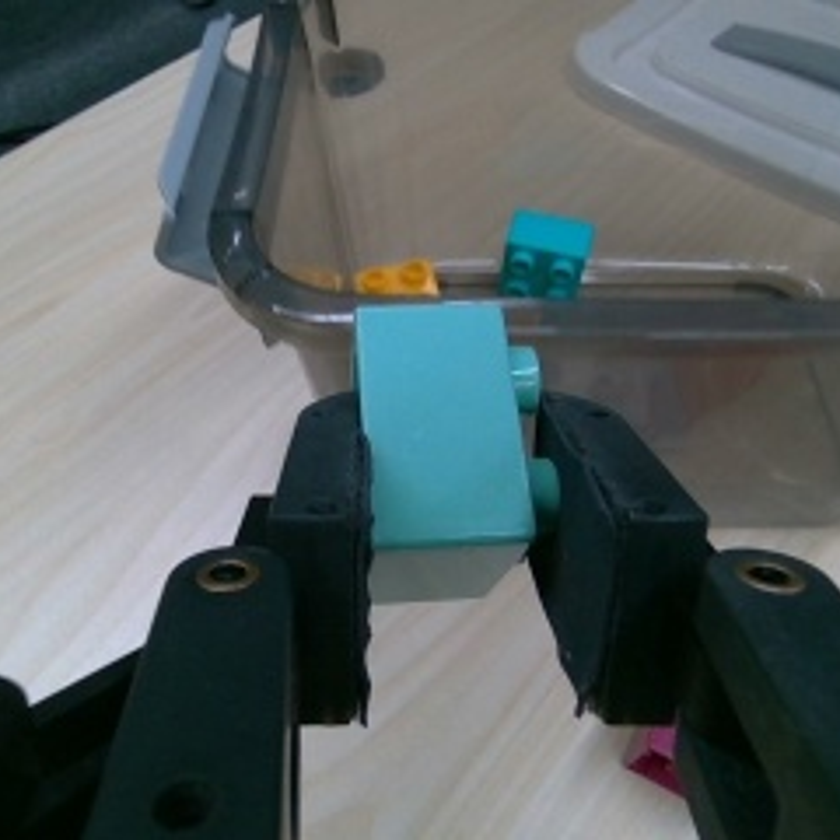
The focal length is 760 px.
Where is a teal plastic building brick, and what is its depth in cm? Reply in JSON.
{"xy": [551, 239], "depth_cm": 29.4}
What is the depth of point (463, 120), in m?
0.286
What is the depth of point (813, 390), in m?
0.182
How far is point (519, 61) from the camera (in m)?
0.267
